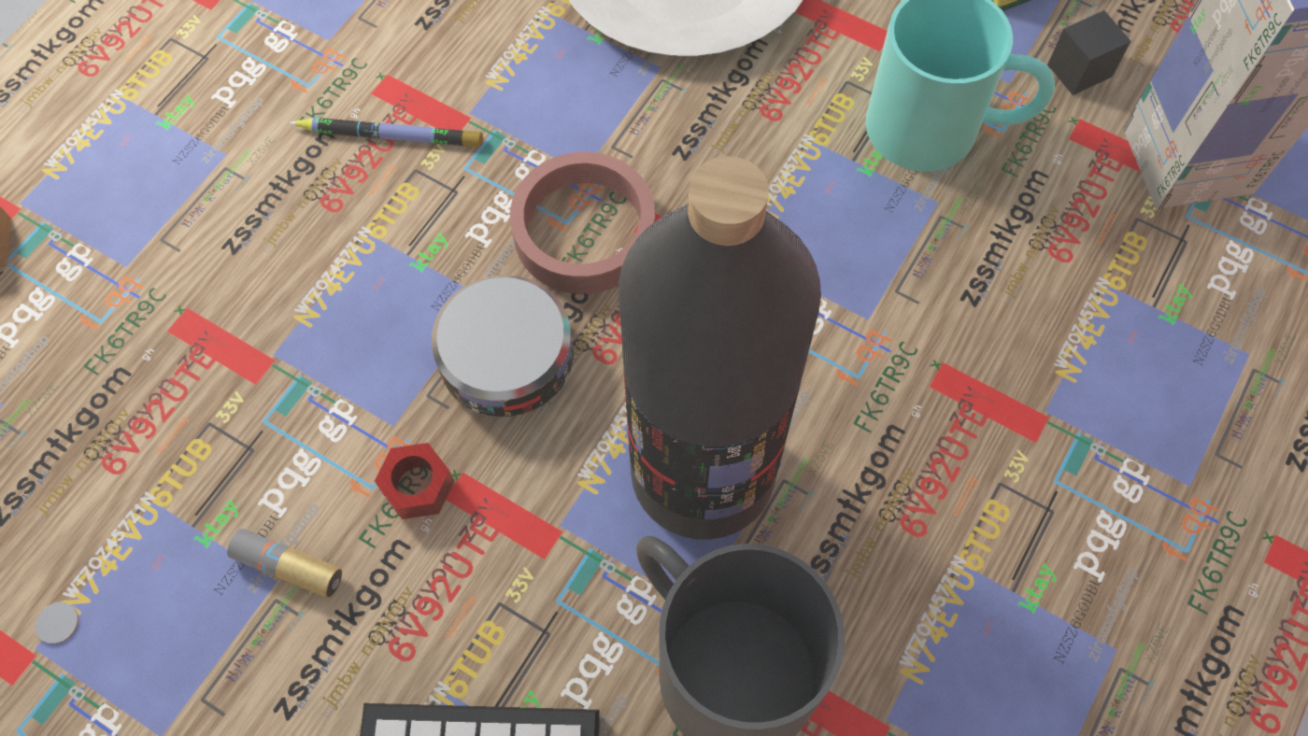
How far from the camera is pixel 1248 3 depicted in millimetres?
677

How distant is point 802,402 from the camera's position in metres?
0.762

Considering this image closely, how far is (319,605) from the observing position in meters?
0.711

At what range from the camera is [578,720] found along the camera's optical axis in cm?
66.9

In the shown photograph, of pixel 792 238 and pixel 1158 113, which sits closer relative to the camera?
pixel 792 238

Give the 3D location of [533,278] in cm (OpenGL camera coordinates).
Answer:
(-7.9, 5.8, -79.9)

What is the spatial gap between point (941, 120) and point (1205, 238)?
198mm

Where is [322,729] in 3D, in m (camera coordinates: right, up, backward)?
(-0.184, -0.201, -0.682)

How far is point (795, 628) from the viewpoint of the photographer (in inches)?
27.40

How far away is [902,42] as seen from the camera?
813 mm

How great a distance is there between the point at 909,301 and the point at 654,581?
0.840 ft

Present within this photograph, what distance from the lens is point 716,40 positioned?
2.821 feet

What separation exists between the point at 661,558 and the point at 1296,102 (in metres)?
0.464

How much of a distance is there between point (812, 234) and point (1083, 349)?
18.7cm

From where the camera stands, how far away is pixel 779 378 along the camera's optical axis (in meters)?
0.533

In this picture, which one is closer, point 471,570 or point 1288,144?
point 471,570
